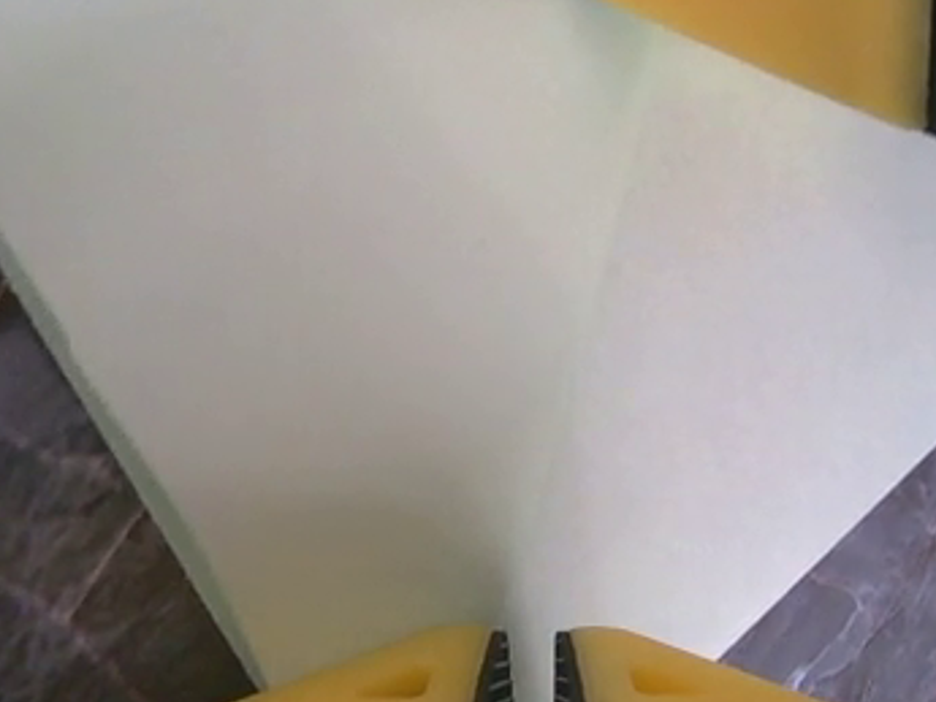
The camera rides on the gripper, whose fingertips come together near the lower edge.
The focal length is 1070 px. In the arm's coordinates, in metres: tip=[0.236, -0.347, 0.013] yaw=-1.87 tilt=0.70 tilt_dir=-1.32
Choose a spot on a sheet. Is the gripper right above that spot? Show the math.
Sheet: at (337, 172)
Where the gripper would land: (507, 663)
Offset right in the image ≈ -0.015 m
Offset up in the image ≈ 0.045 m
Image right, in the arm's axes = (cos(yaw), sin(yaw)) = (cos(-1.87), sin(-1.87)) = (-0.295, -0.956)
Image up, in the arm's axes = (-sin(yaw), cos(yaw)) = (0.956, -0.295)
Move = offset right · image right + offset up · image up = -0.015 · (-0.295, -0.956) + 0.045 · (0.956, -0.295) = (0.047, 0.001) m
New position = tip + move = (0.236, -0.347) + (0.047, 0.001) = (0.283, -0.346) m
Length of the move = √(0.047² + 0.001²) = 0.047 m
Lined up (within 0.02 m)? 0.047 ≥ 0.02, so no
